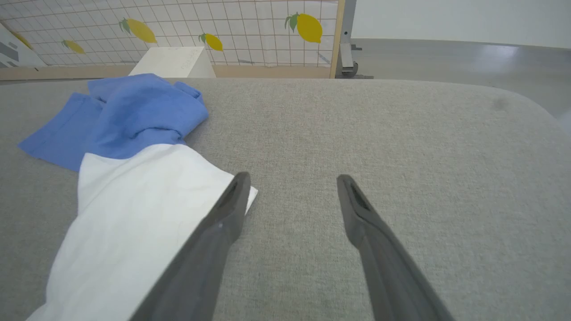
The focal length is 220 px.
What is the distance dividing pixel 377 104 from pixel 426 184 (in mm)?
120

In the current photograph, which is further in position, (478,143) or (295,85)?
(295,85)

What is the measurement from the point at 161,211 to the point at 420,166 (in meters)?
0.24

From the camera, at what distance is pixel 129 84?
21.9 centimetres

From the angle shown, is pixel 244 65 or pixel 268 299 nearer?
pixel 268 299

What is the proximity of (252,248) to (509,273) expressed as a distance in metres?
0.21

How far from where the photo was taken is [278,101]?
0.29m

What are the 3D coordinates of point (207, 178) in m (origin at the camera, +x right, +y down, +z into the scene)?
(-0.065, 0.016, 0.183)

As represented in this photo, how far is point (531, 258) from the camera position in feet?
0.58

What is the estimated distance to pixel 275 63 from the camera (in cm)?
81.7

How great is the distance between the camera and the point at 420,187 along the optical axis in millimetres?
213

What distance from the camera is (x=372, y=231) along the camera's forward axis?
0.08 m

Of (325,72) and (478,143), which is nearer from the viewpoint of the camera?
(478,143)

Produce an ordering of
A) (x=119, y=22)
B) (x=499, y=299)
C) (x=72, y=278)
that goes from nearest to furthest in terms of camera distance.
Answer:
(x=72, y=278), (x=499, y=299), (x=119, y=22)

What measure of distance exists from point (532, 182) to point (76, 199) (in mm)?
470

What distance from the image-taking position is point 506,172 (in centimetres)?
22.4

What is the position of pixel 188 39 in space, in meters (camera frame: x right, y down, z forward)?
(-0.345, -0.426, 0.773)

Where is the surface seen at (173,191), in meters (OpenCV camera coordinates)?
(-0.087, 0.025, 0.170)

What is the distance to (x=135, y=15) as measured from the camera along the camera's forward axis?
716mm

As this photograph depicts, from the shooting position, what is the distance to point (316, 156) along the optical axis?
0.773 feet

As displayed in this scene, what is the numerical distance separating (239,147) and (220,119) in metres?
0.06

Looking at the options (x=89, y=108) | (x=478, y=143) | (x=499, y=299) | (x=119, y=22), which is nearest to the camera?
(x=499, y=299)

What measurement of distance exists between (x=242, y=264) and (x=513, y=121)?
1.183ft
